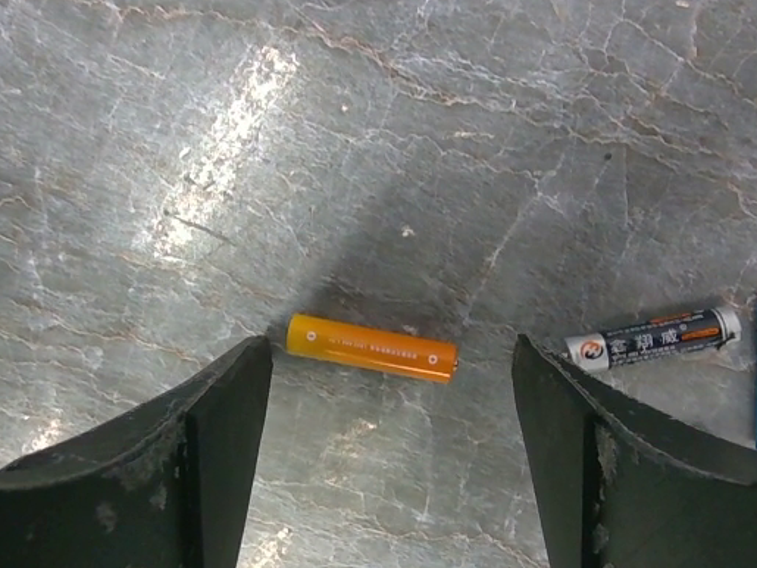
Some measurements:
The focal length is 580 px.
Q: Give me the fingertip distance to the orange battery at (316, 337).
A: 19 mm
